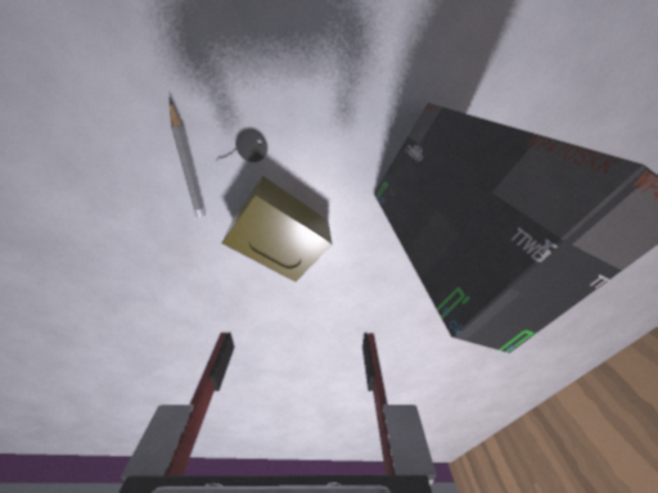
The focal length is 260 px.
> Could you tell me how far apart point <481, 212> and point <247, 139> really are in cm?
approx. 17.3 cm
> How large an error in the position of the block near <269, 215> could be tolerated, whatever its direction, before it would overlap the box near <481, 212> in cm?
approx. 4.9 cm
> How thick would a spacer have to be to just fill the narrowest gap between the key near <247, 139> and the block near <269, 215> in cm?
approx. 1.3 cm
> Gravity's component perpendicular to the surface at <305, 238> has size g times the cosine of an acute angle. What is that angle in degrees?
approx. 1°
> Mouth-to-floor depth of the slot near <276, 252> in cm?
approx. 0.3 cm
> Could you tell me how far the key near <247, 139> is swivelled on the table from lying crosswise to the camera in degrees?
approx. 43°
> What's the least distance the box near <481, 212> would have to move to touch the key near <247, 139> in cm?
approx. 10.0 cm
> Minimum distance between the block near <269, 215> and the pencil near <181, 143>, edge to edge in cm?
approx. 2.3 cm
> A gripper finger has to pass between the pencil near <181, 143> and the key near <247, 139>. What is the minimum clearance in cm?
approx. 1.8 cm
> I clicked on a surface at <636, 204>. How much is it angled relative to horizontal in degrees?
approx. 0°
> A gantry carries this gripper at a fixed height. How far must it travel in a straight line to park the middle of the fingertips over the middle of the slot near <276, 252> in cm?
approx. 2.3 cm
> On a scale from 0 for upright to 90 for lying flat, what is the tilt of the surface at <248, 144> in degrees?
approx. 90°
